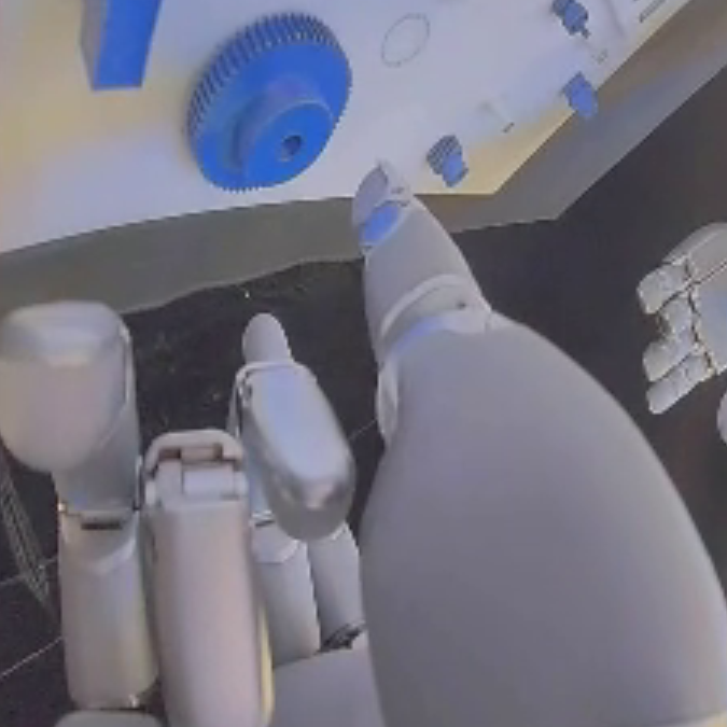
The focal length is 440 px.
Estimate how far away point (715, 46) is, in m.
0.397
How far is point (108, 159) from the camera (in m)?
0.117
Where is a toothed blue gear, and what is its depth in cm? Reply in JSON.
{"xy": [273, 95], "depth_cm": 12.1}
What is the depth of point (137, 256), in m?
0.173
